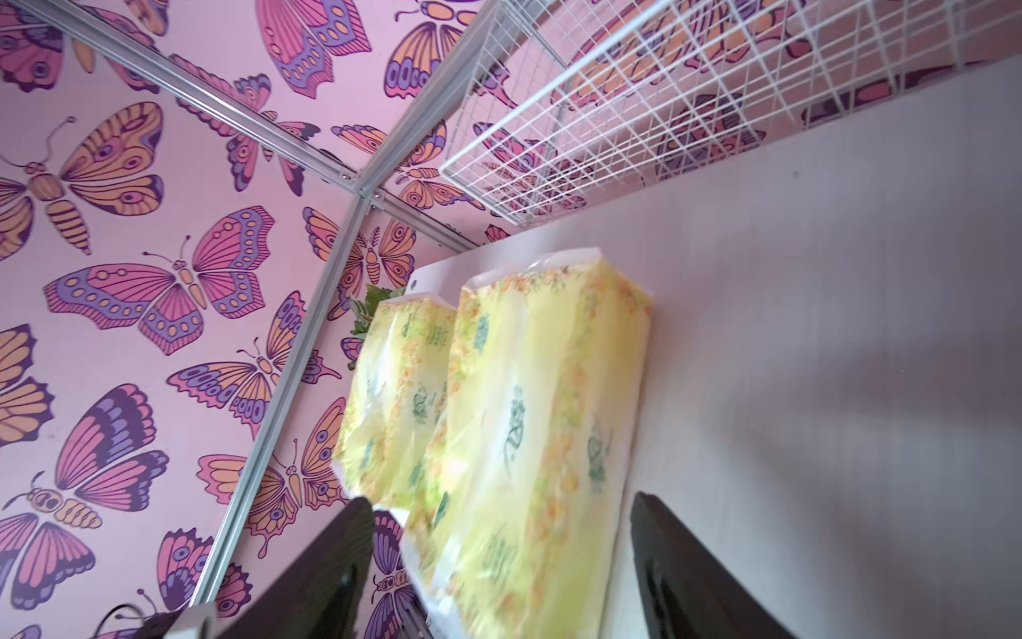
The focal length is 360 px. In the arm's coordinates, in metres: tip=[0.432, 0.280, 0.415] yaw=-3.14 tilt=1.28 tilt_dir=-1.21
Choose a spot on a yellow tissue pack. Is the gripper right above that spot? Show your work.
Yellow tissue pack: at (532, 431)
Where the gripper would land: (548, 525)
Error right in the image ≈ -0.002 m
Error up in the image ≈ 0.026 m
Image right, in the arm's axes = (cos(yaw), sin(yaw)) = (cos(-3.14), sin(-3.14)) = (-1.000, -0.002)
Image up, in the arm's axes = (-sin(yaw), cos(yaw)) = (0.002, -1.000)
Move = error right × image right + error up × image up = -0.002 × (-1.000, -0.002) + 0.026 × (0.002, -1.000) = (0.002, -0.026) m
New position = tip + move = (0.432, 0.280) + (0.002, -0.026) = (0.434, 0.254) m
Length of the move = √(0.002² + (-0.026)²) = 0.026 m
Lined up (within 0.02 m)? 0.026 ≥ 0.02, so no
